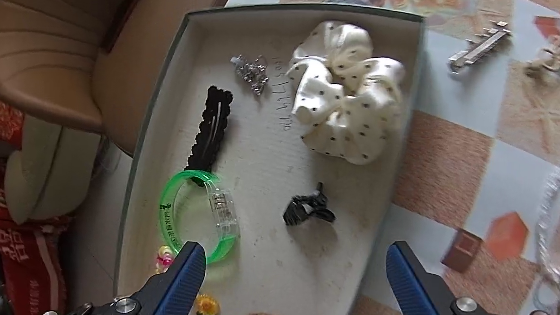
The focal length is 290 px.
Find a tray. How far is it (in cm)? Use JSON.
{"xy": [303, 274], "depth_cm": 19.4}
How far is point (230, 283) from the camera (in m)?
0.216
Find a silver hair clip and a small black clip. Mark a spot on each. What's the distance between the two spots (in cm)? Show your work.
Silver hair clip: at (251, 73), depth: about 22.5 cm
Small black clip: at (303, 207), depth: about 18.2 cm
Difference in the image plane: about 11.0 cm
Depth difference = 22.5 - 18.2 = 4.3 cm
Total distance = sqrt(difference in the image plane^2 + depth difference^2) = sqrt(11.0^2 + 4.3^2) = 11.8 cm
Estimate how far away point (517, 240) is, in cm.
14.2
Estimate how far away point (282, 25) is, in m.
0.208
